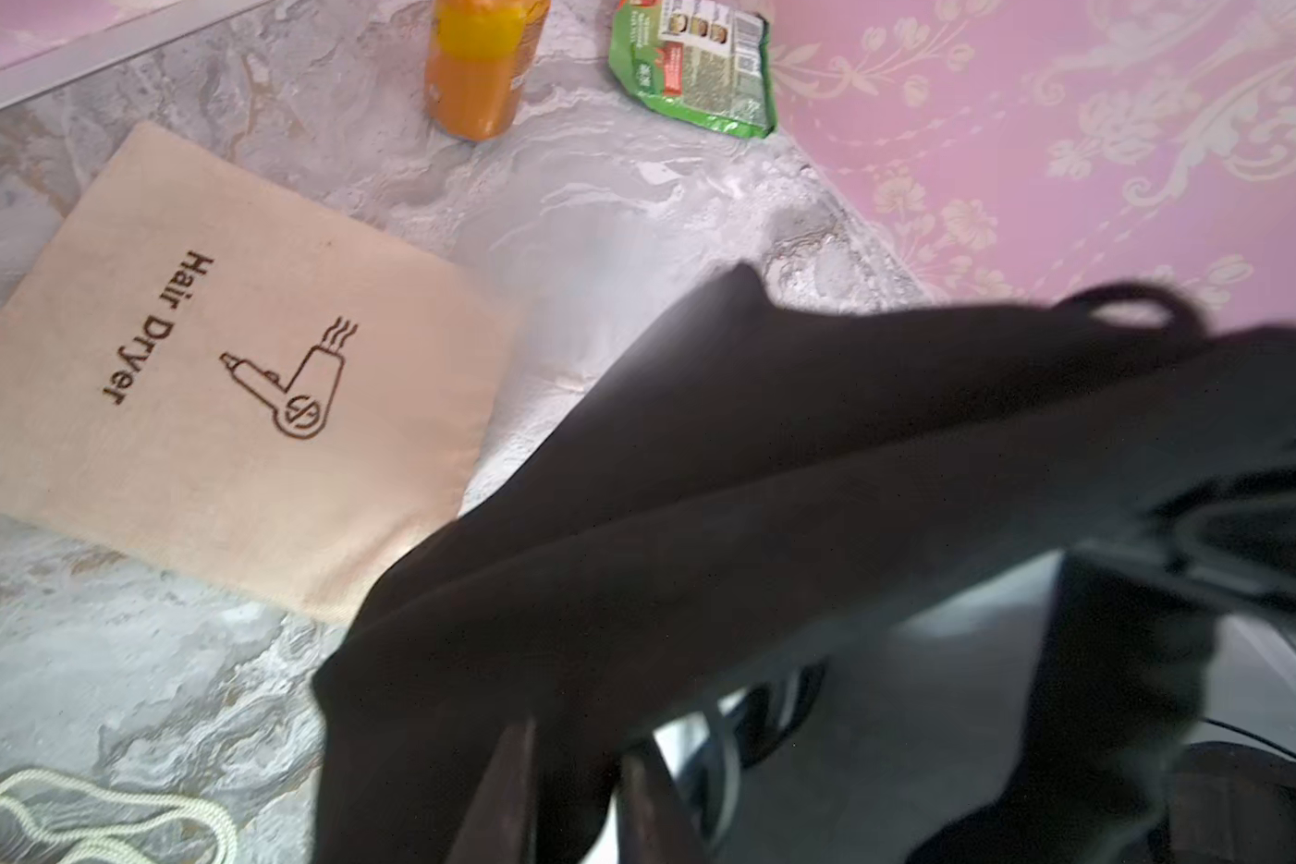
Q1. Would a student be correct in claiming the camera is closer to the beige pouch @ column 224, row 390 than to the green packet @ column 686, row 47?
A: yes
B: no
A1. A: yes

Q2. Poking the beige pouch so it moves away from the image's vertical centre line: right or left side?
A: right
B: left
A2. A: right

Q3. To wedge a folded napkin into the gap between the beige pouch and the green packet @ column 686, row 47, which side of the beige pouch should it go against, from the camera's view: right or left?
A: left
B: right
A3. B: right

Q4. With view-space z negative in front of the camera, would the green packet @ column 686, row 47 or the beige pouch have a z of greater magnitude? Choose the green packet @ column 686, row 47 or the beige pouch.
A: the green packet
B: the beige pouch
A4. A: the green packet

